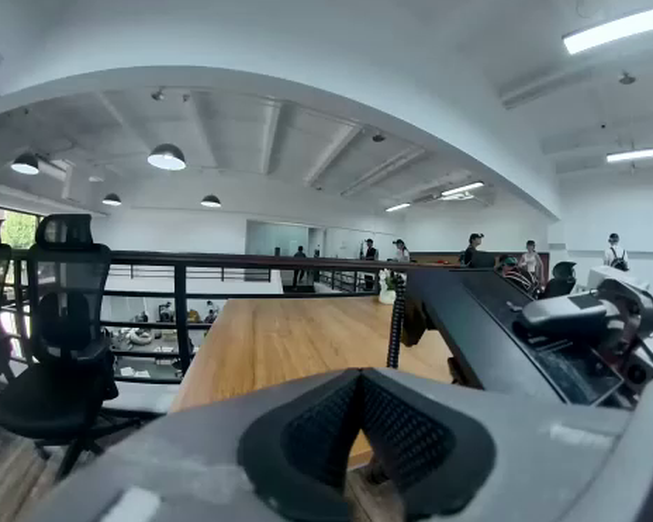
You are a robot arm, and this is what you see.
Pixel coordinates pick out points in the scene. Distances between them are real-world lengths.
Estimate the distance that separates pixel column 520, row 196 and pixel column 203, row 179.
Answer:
It's about 714.0 cm.
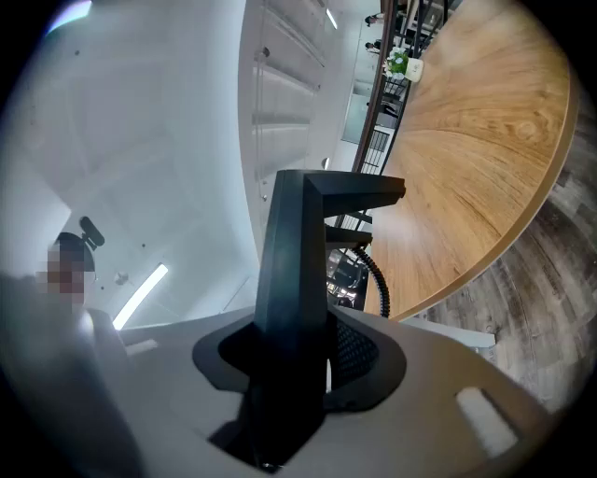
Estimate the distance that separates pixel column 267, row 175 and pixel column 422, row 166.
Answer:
It's about 423.5 cm.
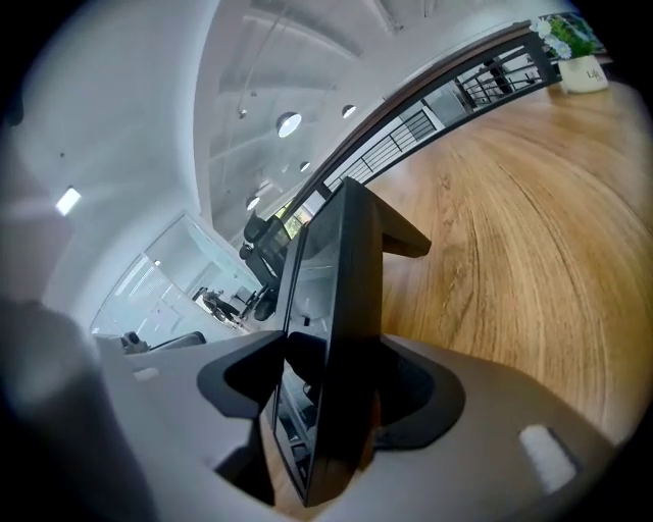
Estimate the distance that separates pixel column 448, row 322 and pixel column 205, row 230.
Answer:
It's about 305.1 cm.
